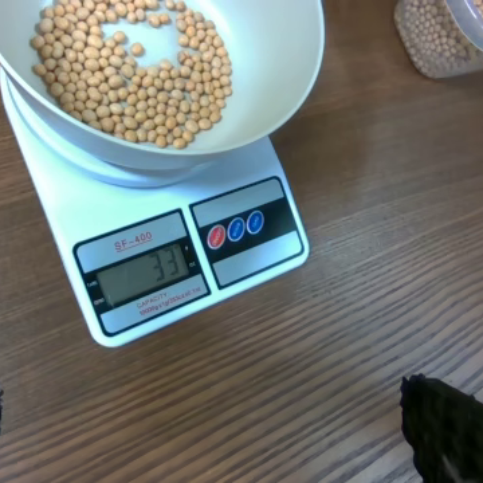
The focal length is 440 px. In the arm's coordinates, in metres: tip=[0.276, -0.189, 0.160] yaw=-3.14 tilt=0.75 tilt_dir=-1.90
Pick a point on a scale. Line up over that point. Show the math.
Scale: at (173, 236)
Where the gripper would land: (124, 365)
Gap right in the picture ≈ 0.022 m
Gap up in the picture ≈ 0.075 m
Picture right, in the arm's axes = (cos(yaw), sin(yaw)) = (cos(-3.14), sin(-3.14)) = (-1.000, -0.002)
Picture up, in the arm's axes = (-sin(yaw), cos(yaw)) = (0.002, -1.000)
Move = gap right × picture right + gap up × picture up = 0.022 × (-1.000, -0.002) + 0.075 × (0.002, -1.000) = (-0.022, -0.075) m
Goal = tip + move = (0.276, -0.189) + (-0.022, -0.075) = (0.254, -0.264) m
Distance to move = √((-0.022)² + (-0.075)²) = 0.078 m
Lined up before the move (within 0.02 m)? 0.078 ≥ 0.02, so no
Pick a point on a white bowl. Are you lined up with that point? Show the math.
White bowl: at (271, 28)
Where the gripper would land: (124, 365)
Gap right in the picture ≈ 0.065 m
Gap up in the picture ≈ 0.191 m
Picture right, in the arm's axes = (cos(yaw), sin(yaw)) = (cos(-3.14), sin(-3.14)) = (-1.000, -0.002)
Picture up, in the arm's axes = (-sin(yaw), cos(yaw)) = (0.002, -1.000)
Move = gap right × picture right + gap up × picture up = 0.065 × (-1.000, -0.002) + 0.191 × (0.002, -1.000) = (-0.065, -0.191) m
Goal = tip + move = (0.276, -0.189) + (-0.065, -0.191) = (0.211, -0.380) m
Distance to move = √((-0.065)² + (-0.191)²) = 0.202 m
Lined up (within 0.02 m)? 0.202 ≥ 0.02, so no
